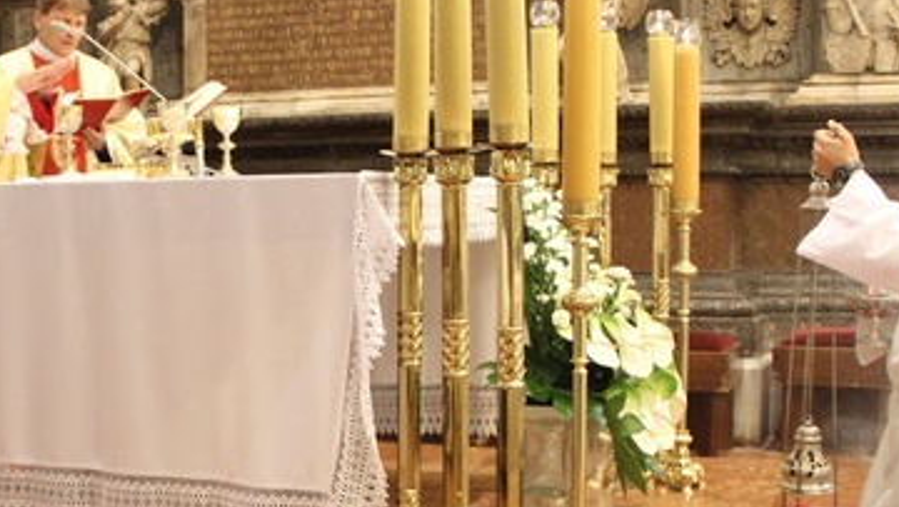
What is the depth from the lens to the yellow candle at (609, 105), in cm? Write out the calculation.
Opposite edges: (611, 27), (612, 168)
Actual span parallel to the image plane ≈ 38.3 cm
Span in pixels = sqrt((612 - 611)^2 + (168 - 27)^2) = 141 px
Focal length ≈ 1670 px
Depth = focal length * actual span / span in pixels = 1670 * 38.3 / 141 = 453.6 cm
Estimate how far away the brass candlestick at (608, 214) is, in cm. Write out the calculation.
Opposite edges: (612, 162), (607, 266)
Actual span parallel to the image plane ≈ 30.6 cm
Span in pixels = sqrt((612 - 607)^2 + (266 - 162)^2) = 104 px
Depth = focal length * actual span / span in pixels = 1670 * 30.6 / 104 = 491.4 cm
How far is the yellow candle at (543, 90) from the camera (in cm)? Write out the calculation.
Opposite edges: (547, 23), (546, 177)
Actual span parallel to the image plane ≈ 40.8 cm
Span in pixels = sqrt((547 - 546)^2 + (177 - 23)^2) = 154 px
Depth = focal length * actual span / span in pixels = 1670 * 40.8 / 154 = 442.4 cm
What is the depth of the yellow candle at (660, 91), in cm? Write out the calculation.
Opposite edges: (660, 33), (660, 165)
Actual span parallel to the image plane ≈ 39.4 cm
Span in pixels = 165 - 33 = 132 px
Depth = focal length * actual span / span in pixels = 1670 * 39.4 / 132 = 498.5 cm
